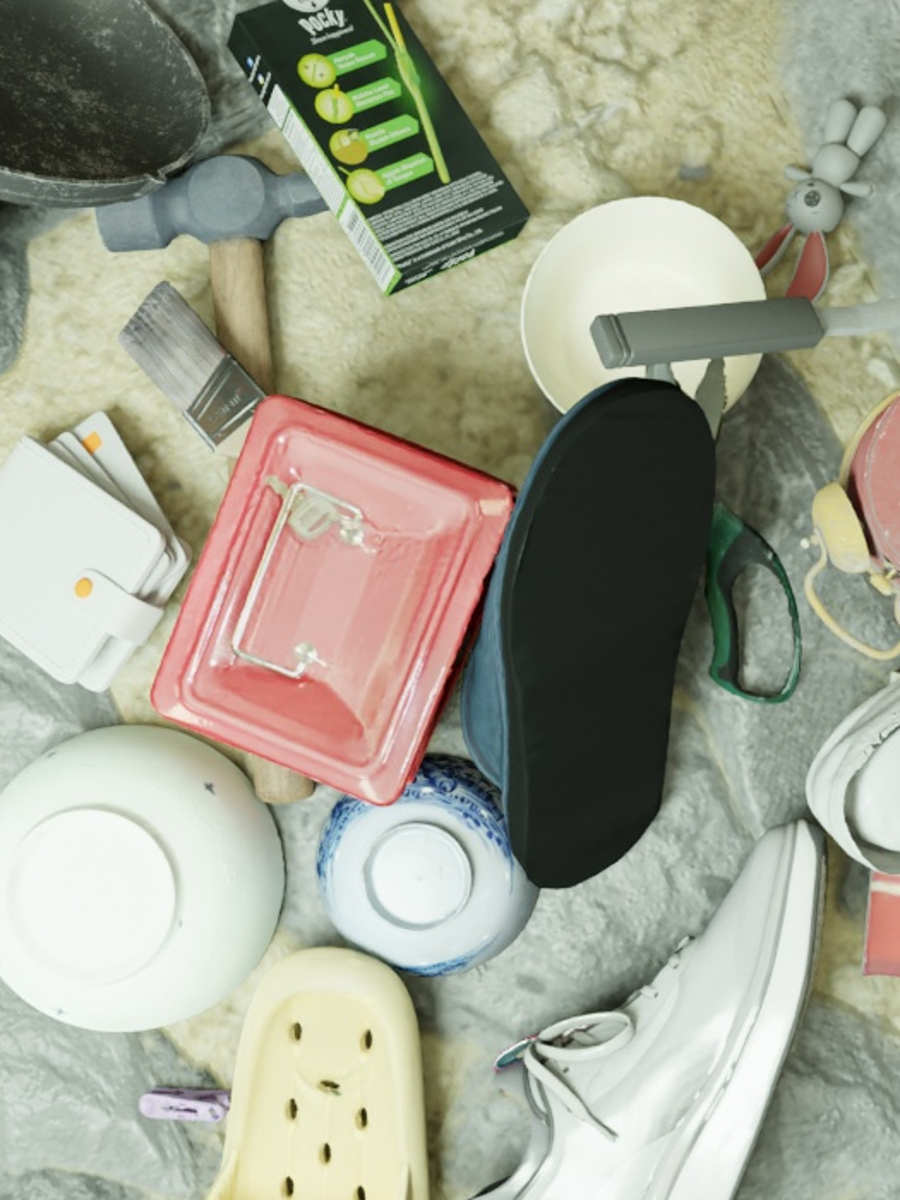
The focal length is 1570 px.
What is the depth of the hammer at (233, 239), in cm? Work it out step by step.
Edge pixels: (147, 196), (311, 793)
Physical span parallel to the image plane ≈ 30.8 cm
Span in the image = √((311 - 147)² + (793 - 196)²) = 619 px
Depth = focal length × physical span / span in the image = 1570 × 30.8 / 619 = 78.1 cm
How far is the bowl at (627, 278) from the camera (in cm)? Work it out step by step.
Edge pixels: (520, 297), (765, 297)
Physical span parallel to the image plane ≈ 11.8 cm
Span in the image = 765 - 520 = 245 px
Depth = focal length × physical span / span in the image = 1570 × 11.8 / 245 = 75.6 cm
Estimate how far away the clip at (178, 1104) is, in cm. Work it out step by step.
Edge pixels: (138, 1102), (230, 1106)
Physical span parallel to the image plane ≈ 4.6 cm
Span in the image = √((230 - 138)² + (1106 - 1102)²) = 92 px
Depth = focal length × physical span / span in the image = 1570 × 4.6 / 92 = 78.5 cm
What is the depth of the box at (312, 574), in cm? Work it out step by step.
Edge pixels: (392, 434), (270, 761)
Physical span parallel to the image plane ≈ 16.0 cm
Span in the image = √((392 - 270)² + (761 - 434)²) = 349 px
Depth = focal length × physical span / span in the image = 1570 × 16.0 / 349 = 72.0 cm
